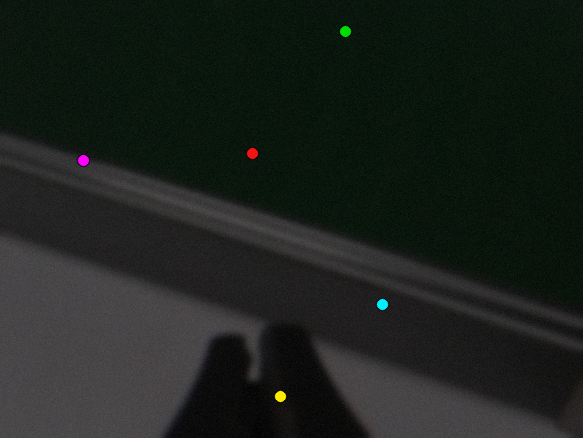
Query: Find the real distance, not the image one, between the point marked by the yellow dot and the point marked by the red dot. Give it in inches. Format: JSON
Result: {"estimate_in": 9.6}
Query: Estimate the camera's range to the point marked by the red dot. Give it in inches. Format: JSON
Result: {"estimate_in": 13.2}
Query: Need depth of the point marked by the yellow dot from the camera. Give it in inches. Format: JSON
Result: {"estimate_in": 3.8}
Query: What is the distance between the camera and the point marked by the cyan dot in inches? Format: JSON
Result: {"estimate_in": 13.7}
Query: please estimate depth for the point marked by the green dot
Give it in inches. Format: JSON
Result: {"estimate_in": 14.7}
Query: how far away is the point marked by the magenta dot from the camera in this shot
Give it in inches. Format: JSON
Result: {"estimate_in": 13.2}
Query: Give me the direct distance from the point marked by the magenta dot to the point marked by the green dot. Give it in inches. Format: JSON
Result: {"estimate_in": 4.6}
